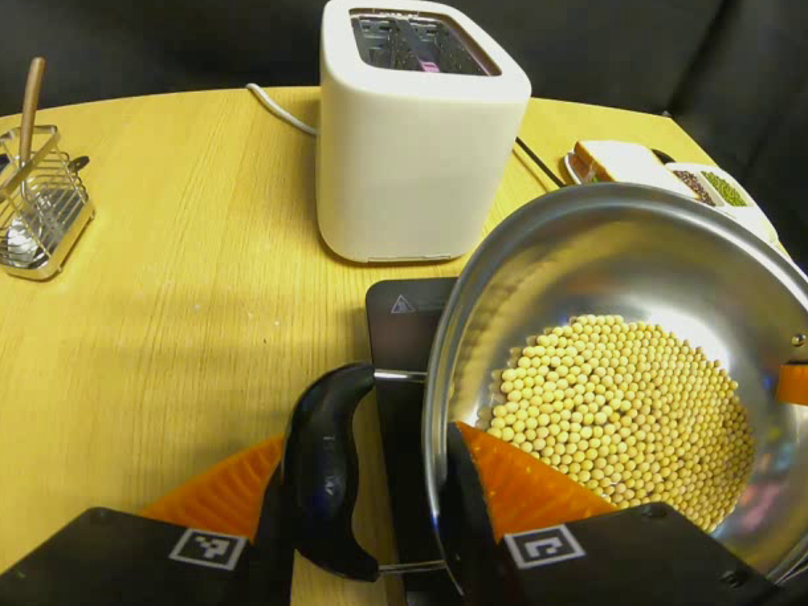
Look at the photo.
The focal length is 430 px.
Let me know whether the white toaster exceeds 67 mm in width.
Yes

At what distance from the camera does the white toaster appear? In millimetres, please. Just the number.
210

